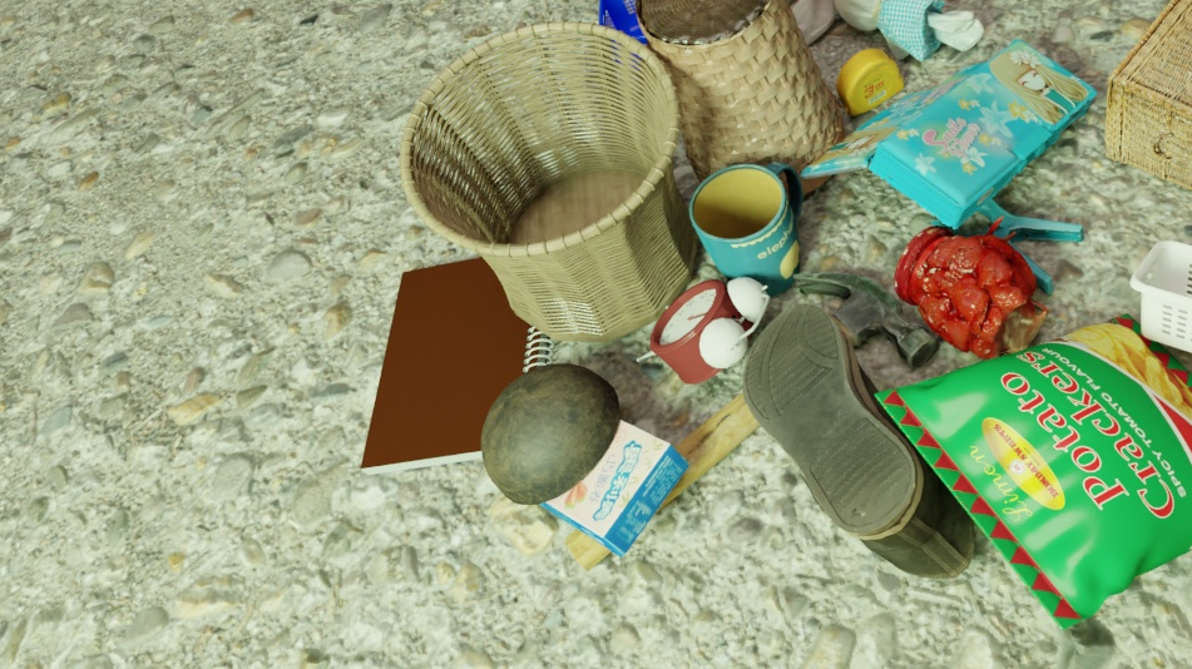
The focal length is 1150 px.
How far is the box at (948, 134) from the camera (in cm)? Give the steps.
Edges: (802, 174), (1095, 93)
Actual size ≈ 26.6 cm
Apparent size = √((1095 − 802)² + (174 − 93)²) = 304 px
Depth = focal length × actual size / apparent size = 1150 × 26.6 / 304 = 100.6 cm
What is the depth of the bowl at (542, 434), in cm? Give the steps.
Edges: (481, 431), (617, 431)
Actual size ≈ 10.9 cm
Apparent size = 617 − 481 = 136 px
Depth = focal length × actual size / apparent size = 1150 × 10.9 / 136 = 92.2 cm
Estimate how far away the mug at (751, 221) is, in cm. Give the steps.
Edges: (771, 163), (771, 295)
Actual size ≈ 11.4 cm
Apparent size = 295 − 163 = 132 px
Depth = focal length × actual size / apparent size = 1150 × 11.4 / 132 = 99.3 cm
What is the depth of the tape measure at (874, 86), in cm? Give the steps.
Edges: (838, 94), (897, 63)
Actual size ≈ 6.3 cm
Apparent size = √((897 − 838)² + (94 − 63)²) = 67 px
Depth = focal length × actual size / apparent size = 1150 × 6.3 / 67 = 108.1 cm
